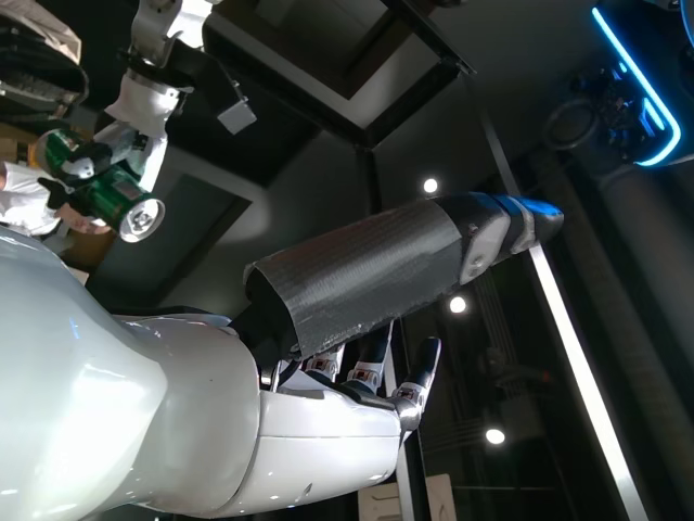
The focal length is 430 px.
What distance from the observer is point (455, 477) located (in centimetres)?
329.0

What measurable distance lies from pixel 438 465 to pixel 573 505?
3.430 feet

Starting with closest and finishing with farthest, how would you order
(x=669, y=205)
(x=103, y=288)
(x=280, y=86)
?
(x=280, y=86) < (x=669, y=205) < (x=103, y=288)

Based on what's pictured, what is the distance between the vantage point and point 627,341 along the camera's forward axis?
2.671 meters

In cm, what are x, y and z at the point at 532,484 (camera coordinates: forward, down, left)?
(286.1, 149.8, -124.1)

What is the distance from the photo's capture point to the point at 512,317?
3183mm

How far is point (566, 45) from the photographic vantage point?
2.756 metres

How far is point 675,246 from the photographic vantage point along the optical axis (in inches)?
100.16

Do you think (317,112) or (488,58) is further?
(488,58)

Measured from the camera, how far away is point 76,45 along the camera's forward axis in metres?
1.597

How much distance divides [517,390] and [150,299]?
447.7 centimetres

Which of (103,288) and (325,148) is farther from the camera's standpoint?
(103,288)

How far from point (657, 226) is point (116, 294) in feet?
17.974

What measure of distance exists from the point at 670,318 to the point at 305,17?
119.82 inches

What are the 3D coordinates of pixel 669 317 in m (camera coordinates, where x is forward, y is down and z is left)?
(2.503, 0.320, -1.898)

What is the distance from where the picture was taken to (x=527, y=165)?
11.584 feet

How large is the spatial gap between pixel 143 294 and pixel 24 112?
4115 millimetres

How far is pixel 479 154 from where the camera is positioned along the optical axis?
3632 millimetres

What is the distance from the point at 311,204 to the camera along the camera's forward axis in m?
4.074

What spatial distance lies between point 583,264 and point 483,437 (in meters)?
1.470

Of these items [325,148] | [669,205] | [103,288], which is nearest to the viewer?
[669,205]

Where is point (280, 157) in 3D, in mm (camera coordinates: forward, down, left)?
(3663, -908, 599)
